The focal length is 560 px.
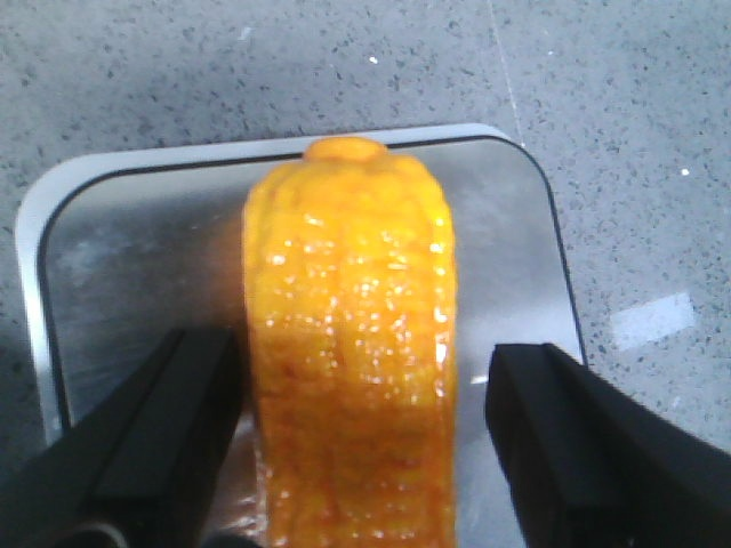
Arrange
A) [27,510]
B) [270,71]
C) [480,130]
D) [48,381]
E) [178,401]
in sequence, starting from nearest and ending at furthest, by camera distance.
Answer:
1. [27,510]
2. [178,401]
3. [48,381]
4. [270,71]
5. [480,130]

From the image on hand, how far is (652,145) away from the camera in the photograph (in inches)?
9.21

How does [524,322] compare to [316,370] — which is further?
[524,322]

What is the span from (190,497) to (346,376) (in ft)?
0.102

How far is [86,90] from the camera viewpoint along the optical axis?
0.161m

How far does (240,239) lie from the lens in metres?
0.134

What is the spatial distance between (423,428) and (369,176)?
48 mm

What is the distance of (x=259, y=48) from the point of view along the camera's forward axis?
180mm

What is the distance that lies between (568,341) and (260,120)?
115mm

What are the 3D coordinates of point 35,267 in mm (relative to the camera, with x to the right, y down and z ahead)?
(-70, 4, 119)

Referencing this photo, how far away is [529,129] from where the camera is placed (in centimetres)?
21.3

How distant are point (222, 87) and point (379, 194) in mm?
94

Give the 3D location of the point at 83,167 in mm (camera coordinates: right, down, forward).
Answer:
(-66, -19, 133)

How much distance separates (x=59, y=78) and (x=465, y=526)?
165 millimetres

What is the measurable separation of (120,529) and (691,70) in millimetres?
272

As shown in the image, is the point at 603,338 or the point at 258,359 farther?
the point at 603,338

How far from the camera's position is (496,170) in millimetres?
161

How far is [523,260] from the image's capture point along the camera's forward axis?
16.2 cm

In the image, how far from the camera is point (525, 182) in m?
0.165

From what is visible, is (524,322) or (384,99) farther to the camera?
(384,99)

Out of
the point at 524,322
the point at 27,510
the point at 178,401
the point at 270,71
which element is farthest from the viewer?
the point at 270,71

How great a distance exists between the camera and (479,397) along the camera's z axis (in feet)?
0.498

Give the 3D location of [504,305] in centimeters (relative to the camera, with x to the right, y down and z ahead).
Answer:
(3.9, 1.6, 15.8)
